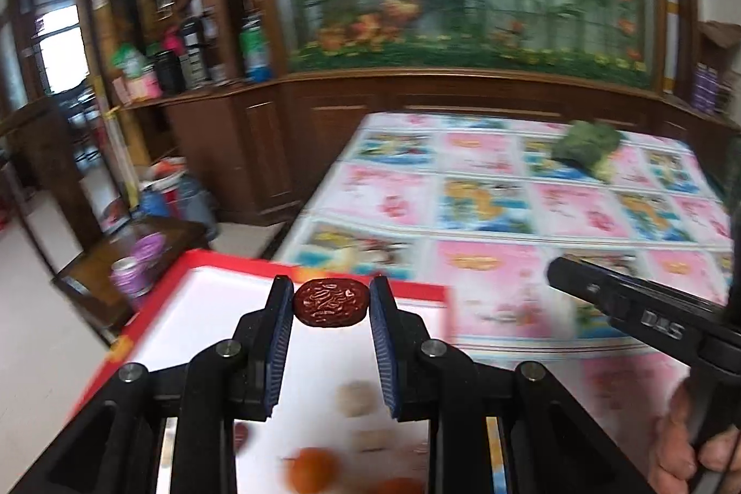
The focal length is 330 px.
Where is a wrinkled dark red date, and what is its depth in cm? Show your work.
Position in the image: (321, 302)
Opposite edges: (331, 278), (331, 327)
Span in the image = 327 − 278 = 49 px
True span ≈ 1.7 cm
Depth = focal length × true span ÷ span in the image = 330 × 1.7 ÷ 49 = 11.4 cm
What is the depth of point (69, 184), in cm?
77.5
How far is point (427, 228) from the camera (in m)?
0.376
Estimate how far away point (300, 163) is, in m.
1.611
